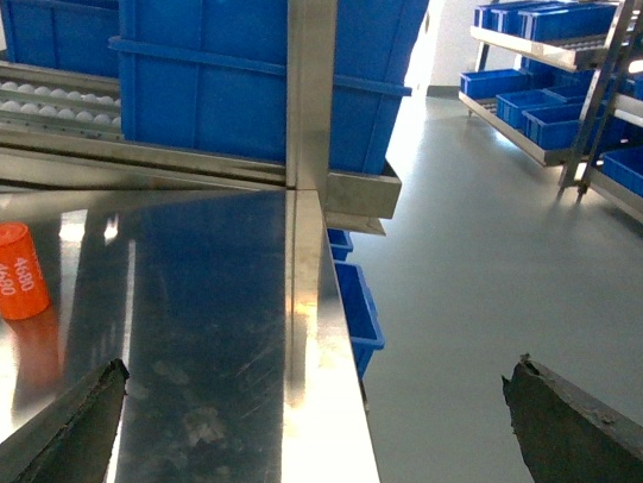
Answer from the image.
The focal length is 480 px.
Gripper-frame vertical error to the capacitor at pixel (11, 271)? down: 15 cm
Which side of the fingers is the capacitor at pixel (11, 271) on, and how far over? left: 25 cm
